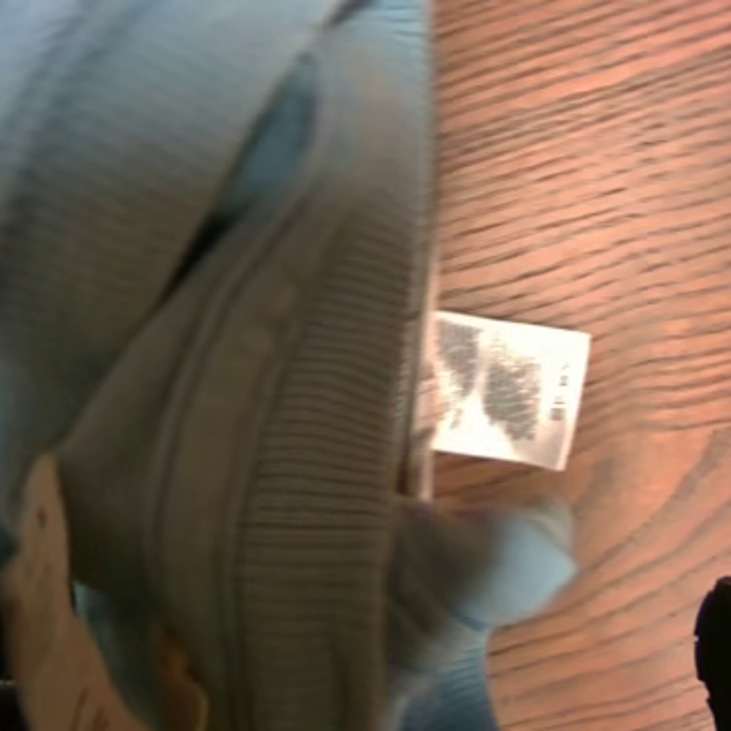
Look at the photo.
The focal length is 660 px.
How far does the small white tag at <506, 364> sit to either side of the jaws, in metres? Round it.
Right 0.03 m
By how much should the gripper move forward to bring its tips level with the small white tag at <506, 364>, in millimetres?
76 mm
